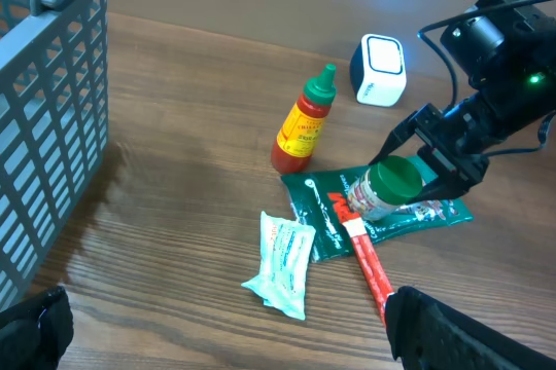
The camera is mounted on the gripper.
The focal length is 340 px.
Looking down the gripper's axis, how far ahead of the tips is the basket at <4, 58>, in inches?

That'd be 5.1 inches.

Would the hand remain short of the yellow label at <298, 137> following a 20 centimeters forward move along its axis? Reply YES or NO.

YES

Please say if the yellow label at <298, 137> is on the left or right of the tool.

My answer: right.

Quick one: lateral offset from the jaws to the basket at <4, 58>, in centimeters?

12.9 centimeters to the left to line up with the basket at <4, 58>.

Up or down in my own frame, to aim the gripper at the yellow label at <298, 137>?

In the tool frame, the vertical direction toward the yellow label at <298, 137> is down.

